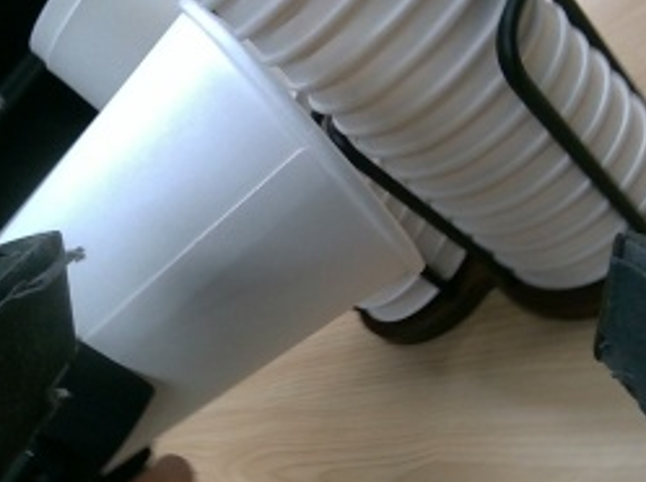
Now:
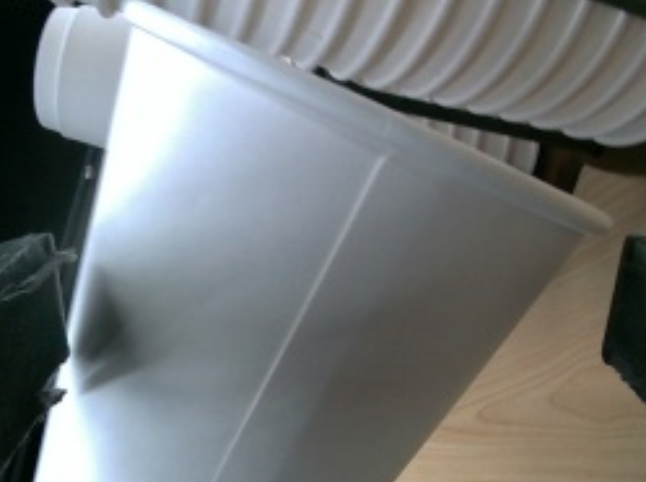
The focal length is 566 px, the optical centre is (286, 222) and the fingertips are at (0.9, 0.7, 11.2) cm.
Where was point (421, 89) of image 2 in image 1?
[406, 172]
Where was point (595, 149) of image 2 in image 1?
[511, 279]
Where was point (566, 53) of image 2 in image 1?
[535, 194]
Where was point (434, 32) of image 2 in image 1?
[447, 132]
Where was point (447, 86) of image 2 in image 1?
[429, 180]
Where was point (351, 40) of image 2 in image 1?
[379, 105]
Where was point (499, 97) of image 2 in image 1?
[464, 206]
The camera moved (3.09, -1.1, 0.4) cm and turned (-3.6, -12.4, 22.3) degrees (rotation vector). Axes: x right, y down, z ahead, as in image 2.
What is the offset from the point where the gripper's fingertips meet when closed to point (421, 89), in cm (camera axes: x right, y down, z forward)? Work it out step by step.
In image 1: (406, 172)
Lens distortion: small
Without the rotation = (406, 172) rotated by (3.6, 12.4, -22.3) degrees = (503, 62)
Shift in x = 503 - 421 = 82 px
Pixels from centre = 503 - 286 = 217 px
Depth = (focal length · move right - pixels from centre · move ahead) / shift = (566 · 3.09 - 217 · 0.4) / 82 = (1748.94 - 86.8) / 82 = 1662.14 / 82 = 20.3 cm
Right of the camera = (x - centre x) · depth / focal length = (421 - 286) · 20.3 / 566 = 4.8 cm
Down from the camera = (y - centre y) · depth / focal length = (89 - 222) · 20.3 / 566 = -4.8 cm
From the fingertips = (right, down, depth) - fingertips = (4.8, -4.8, 20.3) - (0.9, 0.7, 11.2) = (3.9, -5.5, 9.1) cm
Between the fingers? no
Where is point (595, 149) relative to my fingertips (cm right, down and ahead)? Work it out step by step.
In image 1: (511, 279)
Lens distortion: small
Without the rotation = (511, 279) rotated by (3.6, 12.4, -22.3) degrees = (664, 123)
Shift in x = 664 - 595 = 69 px
Pixels from centre = 664 - 286 = 378 px
Depth = (focal length · move right - pixels from centre · move ahead) / shift = (566 · 3.09 - 378 · 0.4) / 69 = (1748.94 - 151.2) / 69 = 1597.74 / 69 = 23.2 cm
Right of the camera = (x - centre x) · depth / focal length = (595 - 286) · 23.2 / 566 = 12.7 cm
Down from the camera = (y - centre y) · depth / focal length = (149 - 222) · 23.2 / 566 = -3.0 cm
From the fingertips = (right, down, depth) - fingertips = (12.7, -3.0, 23.2) - (0.9, 0.7, 11.2) = (11.8, -3.7, 12.0) cm
Between the fingers? no
